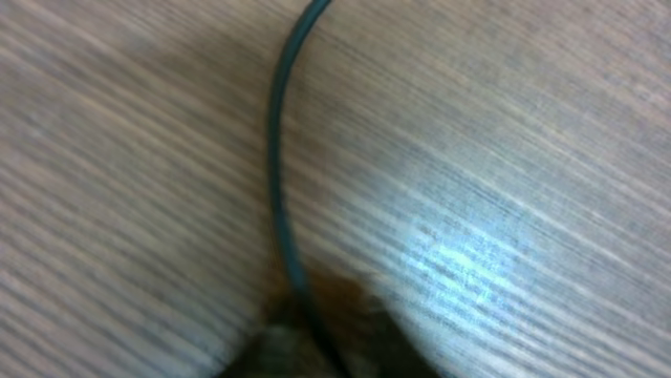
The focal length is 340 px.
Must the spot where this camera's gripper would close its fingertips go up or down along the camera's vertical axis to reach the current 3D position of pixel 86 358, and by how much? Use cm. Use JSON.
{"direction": "down", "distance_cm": 1.7}

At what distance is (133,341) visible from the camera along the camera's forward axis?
0.102 meters

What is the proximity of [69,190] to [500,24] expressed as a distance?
147 millimetres

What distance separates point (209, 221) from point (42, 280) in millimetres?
54

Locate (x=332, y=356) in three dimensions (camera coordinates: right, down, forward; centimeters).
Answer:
(-0.1, 5.0, 10.3)

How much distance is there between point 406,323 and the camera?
0.341 feet

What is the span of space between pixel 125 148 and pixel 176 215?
0.027 metres

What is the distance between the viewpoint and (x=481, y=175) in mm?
108

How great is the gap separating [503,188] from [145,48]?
122 millimetres

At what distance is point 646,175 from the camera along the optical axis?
0.109 metres

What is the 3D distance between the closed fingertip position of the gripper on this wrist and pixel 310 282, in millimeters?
12

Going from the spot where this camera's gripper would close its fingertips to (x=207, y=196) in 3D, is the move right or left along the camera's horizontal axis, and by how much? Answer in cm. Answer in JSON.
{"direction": "left", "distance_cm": 3.9}

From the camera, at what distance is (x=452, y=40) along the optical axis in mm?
110

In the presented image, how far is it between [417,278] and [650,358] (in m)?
0.077

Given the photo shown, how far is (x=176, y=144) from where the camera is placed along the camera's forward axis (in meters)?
0.106

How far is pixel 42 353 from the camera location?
0.102m

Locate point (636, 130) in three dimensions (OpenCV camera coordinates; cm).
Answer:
(9.8, -1.9, 11.0)

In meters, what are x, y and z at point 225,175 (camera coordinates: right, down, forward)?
(-0.034, -0.004, 0.106)

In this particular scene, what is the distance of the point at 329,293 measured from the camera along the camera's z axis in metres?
0.104

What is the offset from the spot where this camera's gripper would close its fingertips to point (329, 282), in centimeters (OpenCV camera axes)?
(-0.1, -0.5, 0.9)

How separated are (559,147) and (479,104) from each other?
29mm

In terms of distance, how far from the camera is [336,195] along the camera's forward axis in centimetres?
10.6
